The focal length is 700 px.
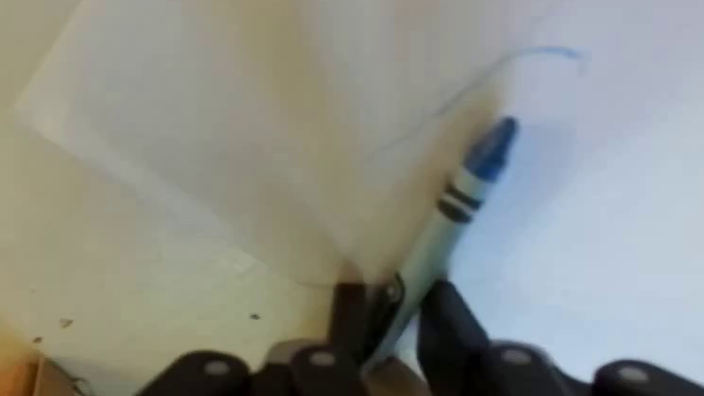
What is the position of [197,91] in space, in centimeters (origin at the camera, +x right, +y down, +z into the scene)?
(-3.0, -2.0, 13.2)

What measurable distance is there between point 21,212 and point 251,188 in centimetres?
4.8

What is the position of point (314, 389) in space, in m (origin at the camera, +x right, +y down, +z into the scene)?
(-0.006, 0.032, 0.116)

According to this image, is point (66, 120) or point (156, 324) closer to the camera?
point (66, 120)

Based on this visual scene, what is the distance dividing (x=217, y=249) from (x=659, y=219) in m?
0.102

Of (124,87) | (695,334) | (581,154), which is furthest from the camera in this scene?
(695,334)

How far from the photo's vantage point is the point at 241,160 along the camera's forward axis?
142 mm

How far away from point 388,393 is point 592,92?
0.084 metres

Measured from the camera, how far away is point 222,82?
13.2 cm

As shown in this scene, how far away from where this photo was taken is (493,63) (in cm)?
14.0

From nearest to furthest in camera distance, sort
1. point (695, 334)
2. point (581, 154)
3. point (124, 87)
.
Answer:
point (124, 87), point (581, 154), point (695, 334)

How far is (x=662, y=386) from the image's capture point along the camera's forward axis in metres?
0.122

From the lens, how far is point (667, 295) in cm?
18.7

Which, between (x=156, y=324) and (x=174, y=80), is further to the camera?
(x=156, y=324)

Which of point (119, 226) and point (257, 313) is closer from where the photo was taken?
point (119, 226)

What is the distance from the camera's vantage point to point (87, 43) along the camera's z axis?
12.3 centimetres

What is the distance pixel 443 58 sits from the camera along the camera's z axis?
0.137 meters

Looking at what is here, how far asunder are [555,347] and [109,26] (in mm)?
138

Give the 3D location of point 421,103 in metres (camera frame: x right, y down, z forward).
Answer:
(0.013, -0.018, 0.142)

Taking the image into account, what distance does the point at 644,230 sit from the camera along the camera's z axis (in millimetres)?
172

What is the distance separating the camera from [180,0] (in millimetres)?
122

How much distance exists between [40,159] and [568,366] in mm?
147

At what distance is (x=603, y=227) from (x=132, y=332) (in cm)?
11.3
